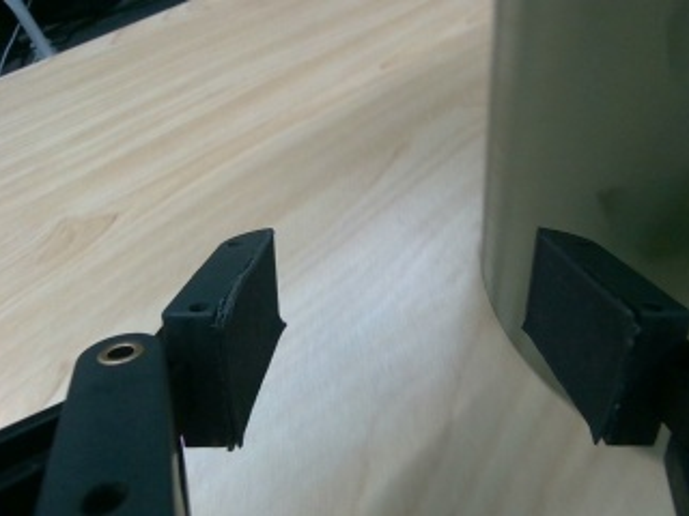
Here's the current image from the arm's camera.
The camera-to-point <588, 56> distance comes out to 10.0 cm.
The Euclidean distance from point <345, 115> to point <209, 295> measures 19.7 cm.
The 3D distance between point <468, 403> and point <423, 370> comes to 1.9 cm.
